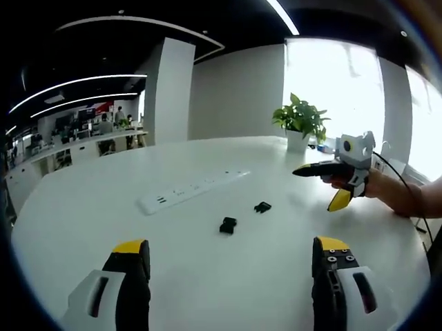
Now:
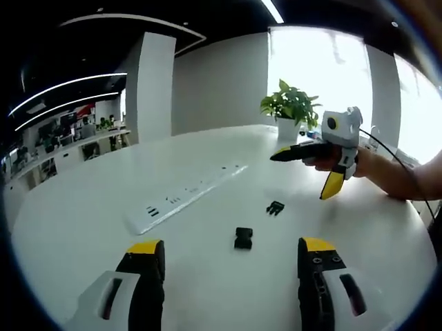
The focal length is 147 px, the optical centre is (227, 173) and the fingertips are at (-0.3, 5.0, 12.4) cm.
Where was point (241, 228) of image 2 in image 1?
[229, 218]
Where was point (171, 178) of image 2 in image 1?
[180, 177]
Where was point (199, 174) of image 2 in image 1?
[204, 174]
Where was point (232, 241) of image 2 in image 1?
[218, 227]
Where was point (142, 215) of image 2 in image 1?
[152, 201]
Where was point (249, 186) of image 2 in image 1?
[248, 189]
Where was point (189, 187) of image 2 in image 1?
[194, 184]
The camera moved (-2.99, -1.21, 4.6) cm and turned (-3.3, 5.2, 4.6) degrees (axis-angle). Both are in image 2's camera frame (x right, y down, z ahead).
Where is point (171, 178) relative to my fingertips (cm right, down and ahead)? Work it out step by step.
In image 1: (180, 177)
Lens distortion: small
With the camera's turn undone = (180, 177) rotated by (3.3, -5.2, -4.6) degrees = (165, 173)
Shift in x = 165 - 171 = -6 px, too small to triangulate
Estimated depth ~ 30.3 cm
Right of the camera ~ -12.2 cm
Down from the camera ~ 1.2 cm
From the fingertips = (right, down, depth) - fingertips = (-12.2, 1.2, 30.3) - (-0.3, 5.0, 12.4) = (-11.9, -3.8, 17.9) cm
Between the fingers? no
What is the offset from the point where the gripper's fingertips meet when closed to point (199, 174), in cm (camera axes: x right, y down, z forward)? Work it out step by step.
In image 1: (204, 174)
Lens distortion: small
With the camera's turn undone = (204, 174) rotated by (3.3, -5.2, -4.6) degrees = (190, 168)
Shift in x = 190 - 199 = -9 px, too small to triangulate
Estimated depth ~ 32.8 cm
Right of the camera ~ -6.4 cm
Down from the camera ~ 0.2 cm
From the fingertips = (right, down, depth) - fingertips = (-6.4, 0.2, 32.8) - (-0.3, 5.0, 12.4) = (-6.1, -4.8, 20.4) cm
Between the fingers? no
